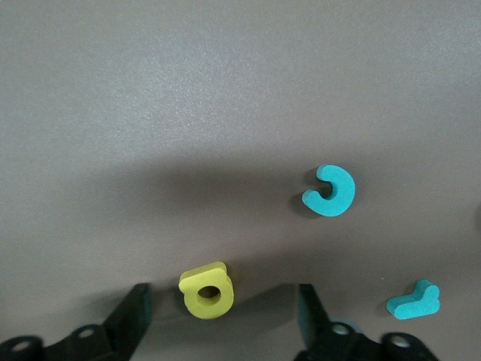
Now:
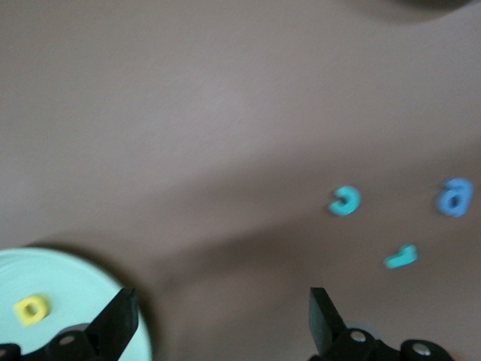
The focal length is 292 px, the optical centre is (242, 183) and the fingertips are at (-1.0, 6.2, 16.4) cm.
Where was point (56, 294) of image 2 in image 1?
out of view
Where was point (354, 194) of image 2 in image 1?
[344, 182]
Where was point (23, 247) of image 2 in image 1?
out of view
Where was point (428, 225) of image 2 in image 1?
[463, 252]
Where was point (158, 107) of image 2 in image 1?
out of view
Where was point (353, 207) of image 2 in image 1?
[343, 205]
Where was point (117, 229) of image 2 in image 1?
out of view
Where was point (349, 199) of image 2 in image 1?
[335, 189]
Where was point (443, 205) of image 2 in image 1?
out of view
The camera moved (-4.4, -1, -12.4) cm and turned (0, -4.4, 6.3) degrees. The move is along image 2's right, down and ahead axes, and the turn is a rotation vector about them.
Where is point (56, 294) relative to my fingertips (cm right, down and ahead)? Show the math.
Match in image 1: out of view, so can't triangulate
Depth ≈ 26.4 cm
Right of the camera ≈ -17.0 cm
Down from the camera ≈ 10.1 cm
From the fingertips = (right, down, depth) - fingertips = (-17.0, 10.1, 26.4) - (-1.0, 6.2, 16.4) = (-16.0, 3.9, 10.0) cm
Is that point where the fingertips would close? no
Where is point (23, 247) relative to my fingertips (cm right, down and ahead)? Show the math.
Match in image 1: out of view, so can't triangulate
Depth ≈ 26.5 cm
Right of the camera ≈ -20.1 cm
Down from the camera ≈ 5.8 cm
From the fingertips = (right, down, depth) - fingertips = (-20.1, 5.8, 26.5) - (-1.0, 6.2, 16.4) = (-19.1, -0.4, 10.1) cm
Is that point where the fingertips would close? no
